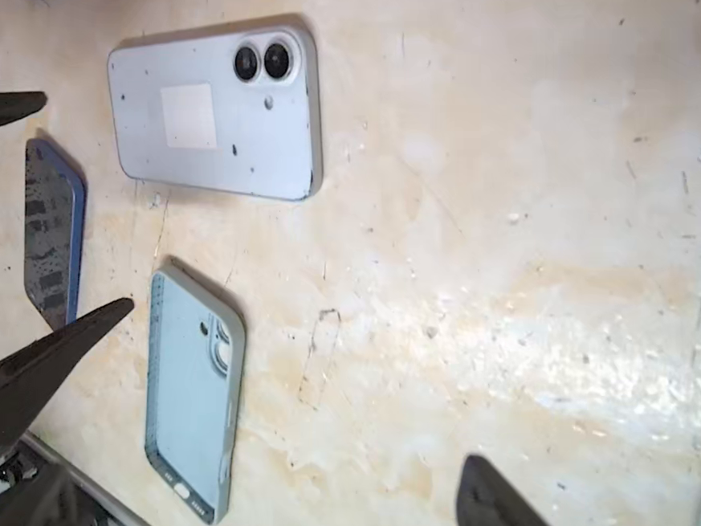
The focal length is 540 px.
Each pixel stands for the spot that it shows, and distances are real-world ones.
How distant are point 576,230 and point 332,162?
9.4 cm

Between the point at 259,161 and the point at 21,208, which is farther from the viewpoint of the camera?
the point at 21,208

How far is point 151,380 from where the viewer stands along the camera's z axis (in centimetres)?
34.8

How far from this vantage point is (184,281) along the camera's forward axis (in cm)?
30.1

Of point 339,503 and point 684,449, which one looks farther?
point 339,503

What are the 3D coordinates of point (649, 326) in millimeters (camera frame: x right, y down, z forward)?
(87, 16, 184)

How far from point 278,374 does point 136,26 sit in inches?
7.59

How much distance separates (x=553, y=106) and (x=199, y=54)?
0.518ft

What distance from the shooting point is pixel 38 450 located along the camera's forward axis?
52.1 centimetres

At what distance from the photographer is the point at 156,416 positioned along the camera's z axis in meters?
0.367

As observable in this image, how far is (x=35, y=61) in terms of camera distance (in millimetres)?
339

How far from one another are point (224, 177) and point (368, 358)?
0.104m

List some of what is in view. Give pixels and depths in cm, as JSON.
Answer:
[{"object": "black phone", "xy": [54, 228], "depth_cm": 36.7}, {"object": "light blue phone case", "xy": [196, 387], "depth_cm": 32.9}]

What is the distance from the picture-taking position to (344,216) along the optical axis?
233 mm

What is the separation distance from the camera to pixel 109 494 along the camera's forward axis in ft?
1.490

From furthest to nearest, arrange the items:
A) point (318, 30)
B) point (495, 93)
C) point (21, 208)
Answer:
1. point (21, 208)
2. point (318, 30)
3. point (495, 93)

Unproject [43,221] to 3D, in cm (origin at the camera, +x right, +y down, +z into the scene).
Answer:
(-23.1, -2.9, 37.3)

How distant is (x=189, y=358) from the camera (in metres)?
0.325
